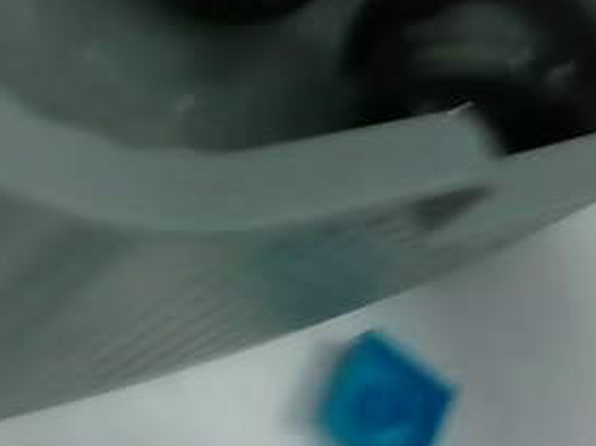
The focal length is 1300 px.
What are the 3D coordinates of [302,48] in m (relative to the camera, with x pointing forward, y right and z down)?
(0.404, 0.001, -0.054)

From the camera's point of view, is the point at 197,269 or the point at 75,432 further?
the point at 75,432

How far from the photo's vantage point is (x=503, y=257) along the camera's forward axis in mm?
419

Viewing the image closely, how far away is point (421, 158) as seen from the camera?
151 millimetres

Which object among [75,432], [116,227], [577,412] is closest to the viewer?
[116,227]

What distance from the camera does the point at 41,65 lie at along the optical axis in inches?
13.90

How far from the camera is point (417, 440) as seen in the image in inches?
14.46

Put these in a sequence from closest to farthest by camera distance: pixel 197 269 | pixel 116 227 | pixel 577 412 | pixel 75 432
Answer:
pixel 116 227, pixel 197 269, pixel 75 432, pixel 577 412

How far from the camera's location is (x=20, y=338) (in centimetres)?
20.7

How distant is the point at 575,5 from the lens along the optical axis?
0.363m

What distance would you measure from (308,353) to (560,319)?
0.095 meters

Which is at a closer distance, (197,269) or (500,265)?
(197,269)

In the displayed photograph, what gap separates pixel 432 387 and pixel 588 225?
9.9 cm

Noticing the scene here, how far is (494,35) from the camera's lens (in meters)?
0.348

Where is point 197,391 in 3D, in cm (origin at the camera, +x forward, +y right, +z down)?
(34.7, -2.7, 4.5)

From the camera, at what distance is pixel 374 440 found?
0.361 meters

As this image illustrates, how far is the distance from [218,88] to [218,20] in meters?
0.021

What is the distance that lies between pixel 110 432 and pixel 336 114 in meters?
0.111

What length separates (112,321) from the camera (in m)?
0.219

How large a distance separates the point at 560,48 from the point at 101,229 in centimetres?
24.9

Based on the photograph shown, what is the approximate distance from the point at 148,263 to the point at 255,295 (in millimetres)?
72

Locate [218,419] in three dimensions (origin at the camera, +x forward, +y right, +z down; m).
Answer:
(0.347, -0.021, 0.053)

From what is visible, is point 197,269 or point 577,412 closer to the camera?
point 197,269
